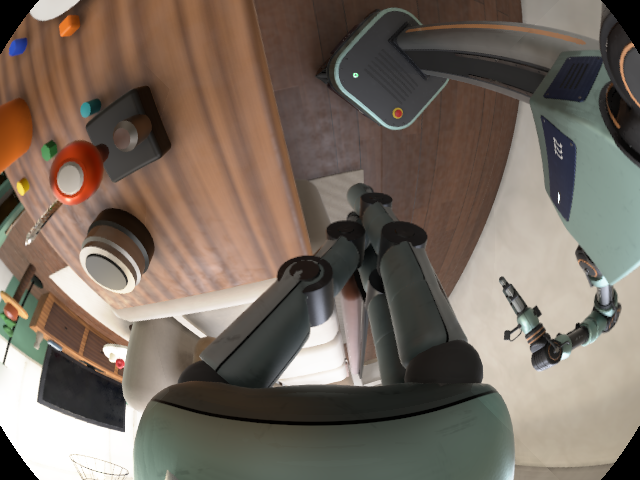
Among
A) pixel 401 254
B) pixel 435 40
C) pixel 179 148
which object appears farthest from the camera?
pixel 435 40

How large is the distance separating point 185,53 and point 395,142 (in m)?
1.157

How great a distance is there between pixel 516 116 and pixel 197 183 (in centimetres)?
202.8

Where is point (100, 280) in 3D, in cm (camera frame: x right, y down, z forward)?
(-38.5, 7.1, 25.1)

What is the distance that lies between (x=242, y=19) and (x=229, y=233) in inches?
12.85

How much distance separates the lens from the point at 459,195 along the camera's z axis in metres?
1.479

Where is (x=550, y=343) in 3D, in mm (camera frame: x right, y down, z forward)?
(548, 246, 281)

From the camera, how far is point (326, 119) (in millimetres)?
969

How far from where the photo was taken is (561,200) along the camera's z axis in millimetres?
216

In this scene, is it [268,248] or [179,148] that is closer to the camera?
[179,148]

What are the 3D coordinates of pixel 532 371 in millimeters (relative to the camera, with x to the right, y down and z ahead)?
(2048, 1268, 1162)

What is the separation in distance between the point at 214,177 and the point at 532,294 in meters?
2.296

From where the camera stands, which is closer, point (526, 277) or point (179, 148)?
point (179, 148)

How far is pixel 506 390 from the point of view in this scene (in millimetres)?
1494

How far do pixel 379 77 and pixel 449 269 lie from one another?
2211 mm

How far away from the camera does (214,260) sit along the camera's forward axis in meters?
0.397

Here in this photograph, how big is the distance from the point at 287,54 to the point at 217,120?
2.646 feet

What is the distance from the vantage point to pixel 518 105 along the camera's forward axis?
970 millimetres

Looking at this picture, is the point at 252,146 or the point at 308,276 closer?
the point at 308,276

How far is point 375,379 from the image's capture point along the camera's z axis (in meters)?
3.863

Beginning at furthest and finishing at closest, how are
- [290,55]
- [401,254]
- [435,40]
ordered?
[290,55]
[435,40]
[401,254]

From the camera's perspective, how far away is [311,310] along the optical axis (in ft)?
0.244

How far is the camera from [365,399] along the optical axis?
0.030 m
